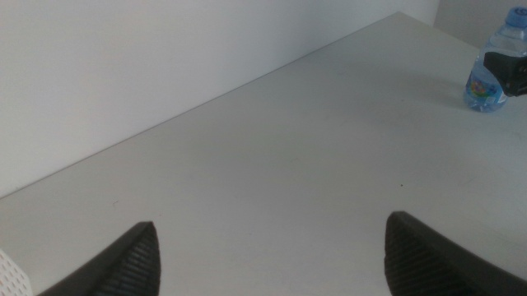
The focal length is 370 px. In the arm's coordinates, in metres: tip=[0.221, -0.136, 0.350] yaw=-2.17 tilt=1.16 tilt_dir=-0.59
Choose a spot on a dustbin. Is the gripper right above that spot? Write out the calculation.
Dustbin: at (9, 275)
Where the gripper would land: below the image
Gap right in the image ≈ -0.303 m
Gap up in the image ≈ 0.140 m
Image right, in the arm's axes = (cos(yaw), sin(yaw)) = (cos(-2.17), sin(-2.17)) = (-0.564, -0.826)
Image up, in the arm's axes = (-sin(yaw), cos(yaw)) = (0.826, -0.564)
Move = gap right · image right + gap up · image up = -0.303 · (-0.564, -0.826) + 0.140 · (0.826, -0.564) = (0.287, 0.171) m
New position = tip + move = (0.221, -0.136) + (0.287, 0.171) = (0.508, 0.035) m
Distance to move = √(0.287² + 0.171²) = 0.334 m
Lined up (within 0.02 m)? 0.334 ≥ 0.02, so no
